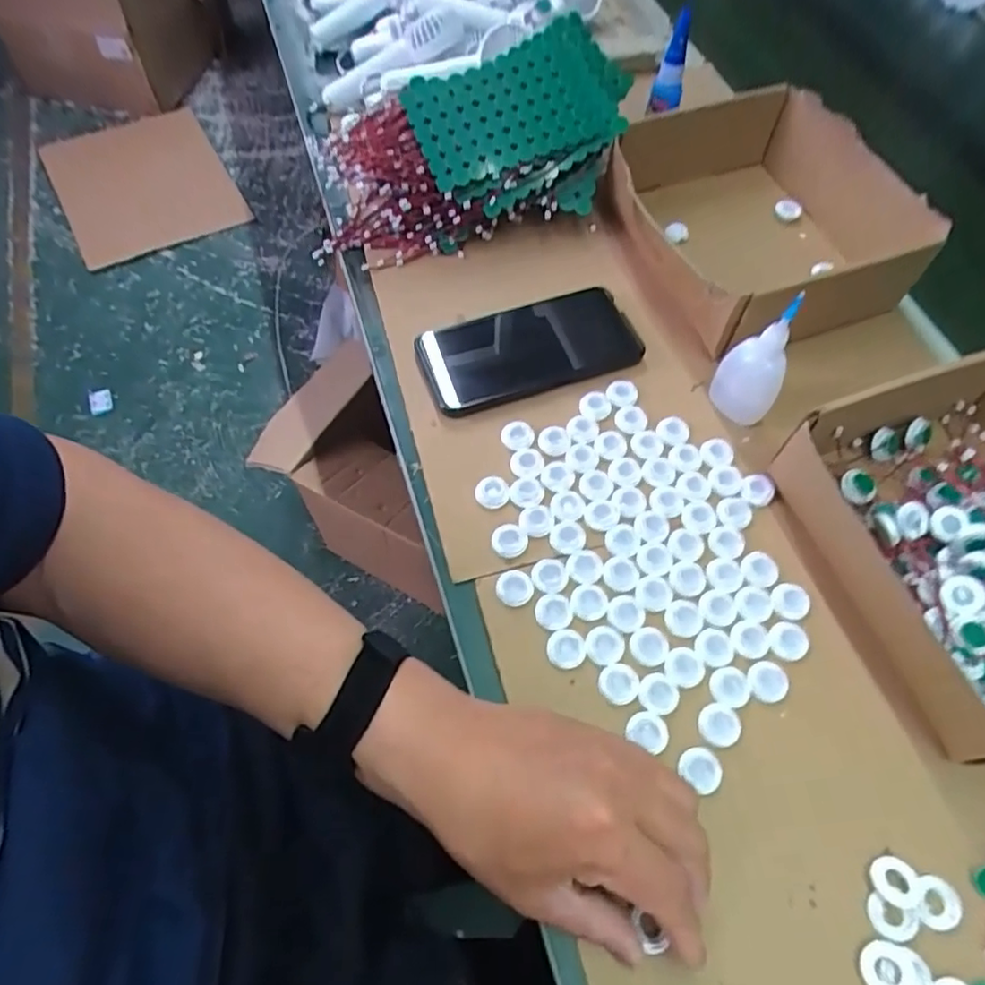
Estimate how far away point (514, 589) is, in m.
0.39
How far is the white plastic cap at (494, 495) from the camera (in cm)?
42.4
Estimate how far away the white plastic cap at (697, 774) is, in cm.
34.6
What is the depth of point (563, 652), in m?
0.38
